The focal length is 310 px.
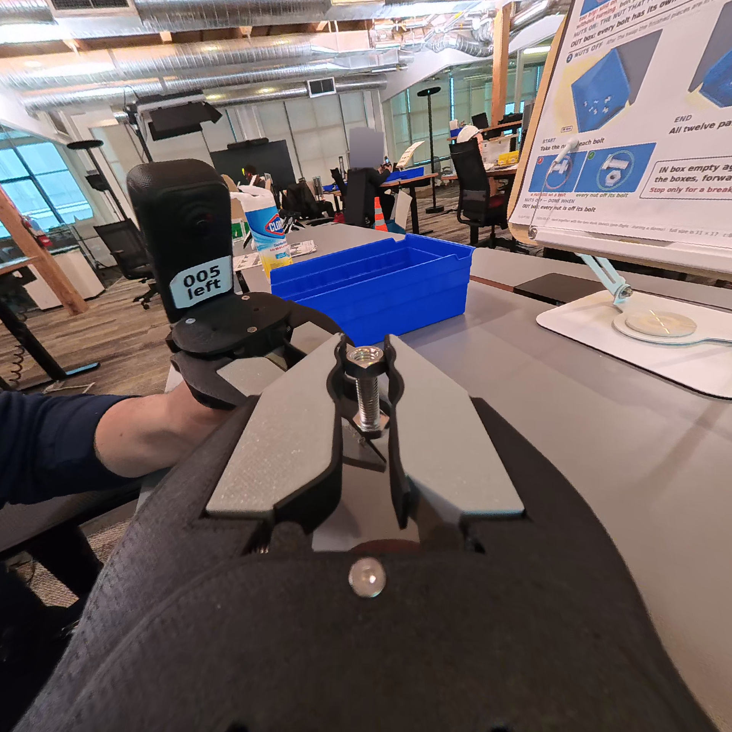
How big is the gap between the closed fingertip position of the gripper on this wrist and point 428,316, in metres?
0.34

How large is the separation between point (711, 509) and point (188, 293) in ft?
1.20

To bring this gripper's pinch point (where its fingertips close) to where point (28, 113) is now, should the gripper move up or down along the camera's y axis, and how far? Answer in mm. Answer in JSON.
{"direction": "up", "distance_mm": 3809}

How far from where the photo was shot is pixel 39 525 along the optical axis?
374 millimetres

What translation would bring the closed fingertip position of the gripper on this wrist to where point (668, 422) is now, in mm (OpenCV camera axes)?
(257, 63, 108)

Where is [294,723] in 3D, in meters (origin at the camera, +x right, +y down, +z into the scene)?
(-0.009, 0.043, 0.037)

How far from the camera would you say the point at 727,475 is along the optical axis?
0.708 ft

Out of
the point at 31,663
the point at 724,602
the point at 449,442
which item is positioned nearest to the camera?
the point at 449,442

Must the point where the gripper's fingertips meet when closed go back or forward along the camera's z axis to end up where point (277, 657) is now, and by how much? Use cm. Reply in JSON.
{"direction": "back", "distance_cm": 11.1}

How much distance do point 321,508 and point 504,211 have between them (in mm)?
3185

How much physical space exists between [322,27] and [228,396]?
726.1 cm

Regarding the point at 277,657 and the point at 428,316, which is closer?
the point at 277,657

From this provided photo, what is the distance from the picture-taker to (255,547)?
0.197ft

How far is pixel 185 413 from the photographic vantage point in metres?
0.24

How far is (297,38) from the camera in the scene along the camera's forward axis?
4.81 m

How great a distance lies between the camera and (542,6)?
4528mm

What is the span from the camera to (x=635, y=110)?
0.27m

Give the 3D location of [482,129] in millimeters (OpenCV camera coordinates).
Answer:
(1719, -3497, 4533)

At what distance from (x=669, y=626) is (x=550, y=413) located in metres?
0.16

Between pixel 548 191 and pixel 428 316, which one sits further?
pixel 428 316

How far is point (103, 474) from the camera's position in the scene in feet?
1.00

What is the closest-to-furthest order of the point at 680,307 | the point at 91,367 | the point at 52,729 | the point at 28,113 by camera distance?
the point at 52,729, the point at 680,307, the point at 91,367, the point at 28,113

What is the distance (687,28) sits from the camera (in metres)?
0.24

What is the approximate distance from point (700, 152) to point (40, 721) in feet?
1.35

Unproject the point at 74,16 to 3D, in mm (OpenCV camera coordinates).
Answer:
(-2692, -3227, 2833)

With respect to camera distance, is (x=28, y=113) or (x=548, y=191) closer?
(x=548, y=191)

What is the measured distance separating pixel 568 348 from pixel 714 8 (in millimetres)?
282
